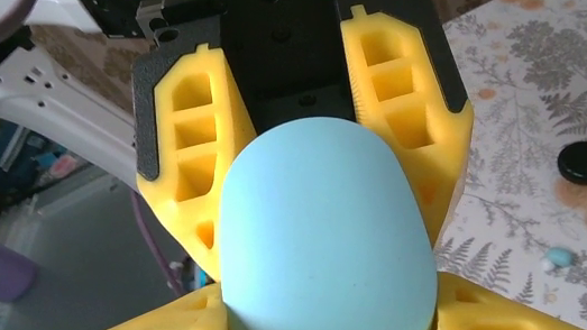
In which direction and by how much should the end effector translate sideways to align with the small black round earbud near column 586, row 164? Report lengths in millimetres. Answer in a sentence.
Answer: My estimate is 261 millimeters to the right.
Is the tiny teal earbud near column 560, row 257 at a distance of less than 580 millimeters from the tips of the gripper fingers?
Answer: yes
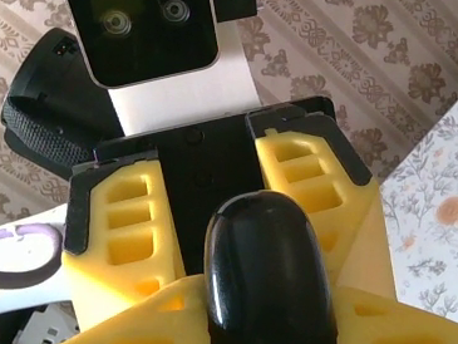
Is the case near column 269, row 311 at a distance of less than 48 millimeters from the tips of the gripper fingers?
Answer: yes
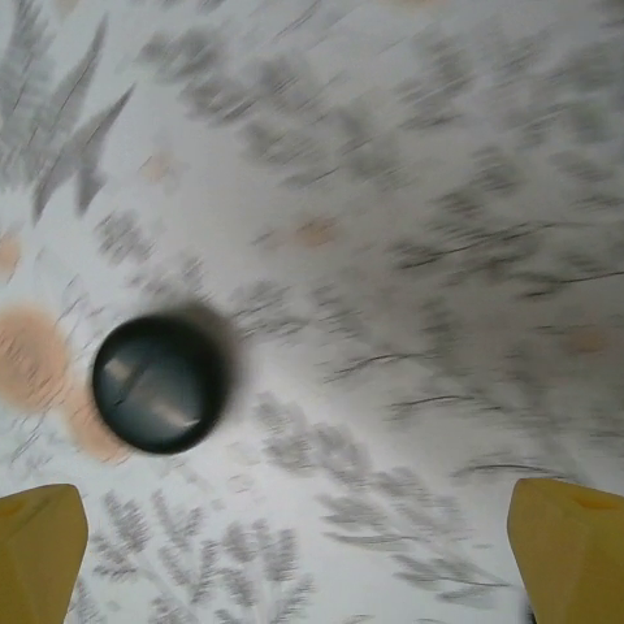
Is the black case near column 159, row 382 at a distance of less than 160 millimeters from the tips of the gripper fingers?
Answer: yes
